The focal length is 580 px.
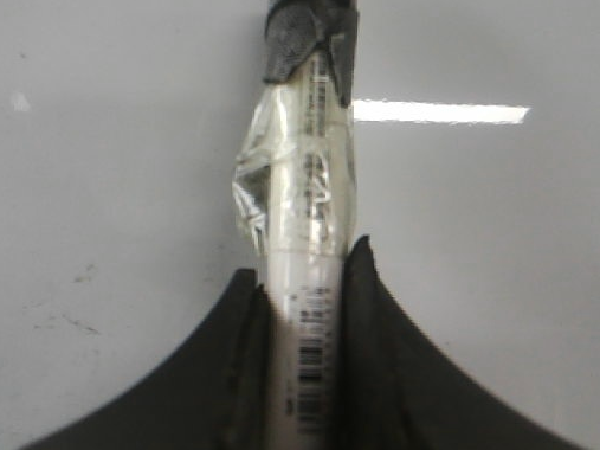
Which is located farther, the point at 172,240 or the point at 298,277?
the point at 172,240

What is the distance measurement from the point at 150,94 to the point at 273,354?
8.5 centimetres

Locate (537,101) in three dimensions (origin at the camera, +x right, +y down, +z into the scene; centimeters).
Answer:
(6.7, -3.5, 16.1)

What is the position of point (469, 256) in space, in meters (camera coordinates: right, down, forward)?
(0.048, 0.009, 0.167)

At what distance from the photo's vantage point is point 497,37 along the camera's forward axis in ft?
0.518

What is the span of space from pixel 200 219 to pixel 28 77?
6.0cm

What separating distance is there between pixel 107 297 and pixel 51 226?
0.082 feet

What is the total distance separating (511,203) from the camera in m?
0.165

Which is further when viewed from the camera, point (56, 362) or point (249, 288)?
point (56, 362)

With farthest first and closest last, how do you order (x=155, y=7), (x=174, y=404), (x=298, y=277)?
1. (x=155, y=7)
2. (x=298, y=277)
3. (x=174, y=404)

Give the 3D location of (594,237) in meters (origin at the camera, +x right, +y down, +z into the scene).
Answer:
(0.084, 0.003, 0.167)

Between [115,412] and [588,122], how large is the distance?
0.147m

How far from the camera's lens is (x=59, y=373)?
169 mm

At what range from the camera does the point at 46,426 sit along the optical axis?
17.1 centimetres

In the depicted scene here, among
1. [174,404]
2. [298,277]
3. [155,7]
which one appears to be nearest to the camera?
[174,404]

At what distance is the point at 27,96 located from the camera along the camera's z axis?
15.7 cm

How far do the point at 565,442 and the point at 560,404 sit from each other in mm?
120

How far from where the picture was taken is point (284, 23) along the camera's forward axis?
0.379 feet

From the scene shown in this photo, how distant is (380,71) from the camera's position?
6.25 inches

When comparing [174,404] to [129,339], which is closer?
[174,404]

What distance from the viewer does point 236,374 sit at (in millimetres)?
81

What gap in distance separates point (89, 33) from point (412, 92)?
0.295 feet

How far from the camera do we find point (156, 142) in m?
0.160
